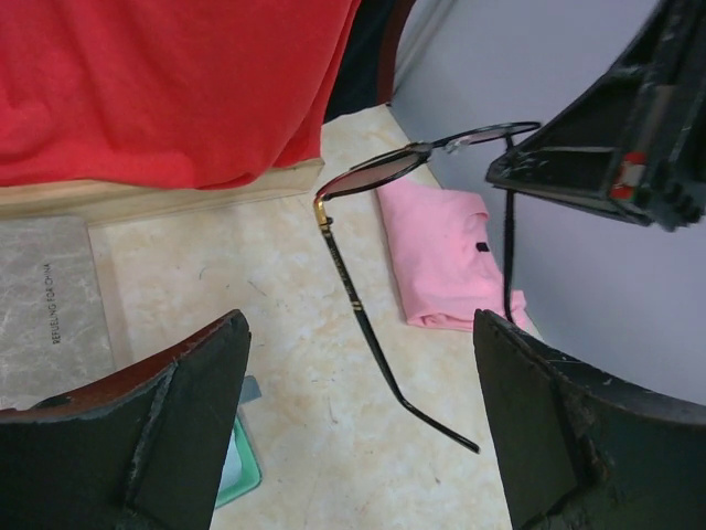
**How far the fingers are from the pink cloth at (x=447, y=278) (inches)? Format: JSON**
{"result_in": 16.3}

